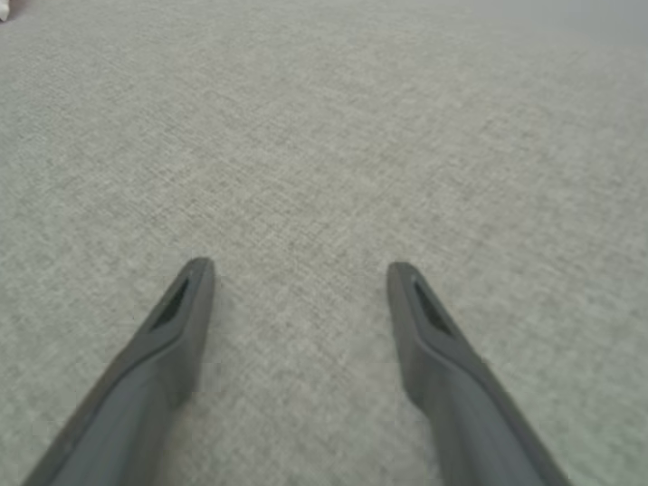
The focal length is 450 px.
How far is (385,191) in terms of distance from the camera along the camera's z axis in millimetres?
126

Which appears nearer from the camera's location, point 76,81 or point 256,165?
point 256,165

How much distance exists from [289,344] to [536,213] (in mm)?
75

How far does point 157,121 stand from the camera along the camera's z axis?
15.6cm

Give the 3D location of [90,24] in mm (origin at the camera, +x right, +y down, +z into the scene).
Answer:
(-125, -117, 233)

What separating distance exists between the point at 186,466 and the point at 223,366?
19mm

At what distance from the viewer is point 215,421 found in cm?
8.1

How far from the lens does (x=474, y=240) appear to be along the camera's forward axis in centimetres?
11.2

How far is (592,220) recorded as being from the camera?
0.117 meters

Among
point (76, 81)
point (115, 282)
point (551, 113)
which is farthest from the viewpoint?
point (76, 81)

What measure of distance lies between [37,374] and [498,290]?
101 mm

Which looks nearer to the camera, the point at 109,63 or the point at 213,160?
the point at 213,160

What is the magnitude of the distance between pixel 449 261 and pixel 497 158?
0.047 meters

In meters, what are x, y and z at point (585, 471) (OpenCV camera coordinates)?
(0.044, 0.039, 0.075)

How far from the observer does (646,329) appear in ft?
0.308

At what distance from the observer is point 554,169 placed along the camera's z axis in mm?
132

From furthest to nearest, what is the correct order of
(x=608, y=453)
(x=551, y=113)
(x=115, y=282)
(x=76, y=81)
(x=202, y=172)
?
(x=76, y=81)
(x=551, y=113)
(x=202, y=172)
(x=115, y=282)
(x=608, y=453)

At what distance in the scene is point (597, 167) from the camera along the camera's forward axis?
0.433ft

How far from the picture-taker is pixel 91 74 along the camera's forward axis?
0.186m

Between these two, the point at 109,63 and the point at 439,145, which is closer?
the point at 439,145

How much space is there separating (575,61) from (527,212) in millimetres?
111

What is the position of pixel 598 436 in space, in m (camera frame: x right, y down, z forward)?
(0.049, 0.034, 0.079)

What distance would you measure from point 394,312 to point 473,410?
29mm
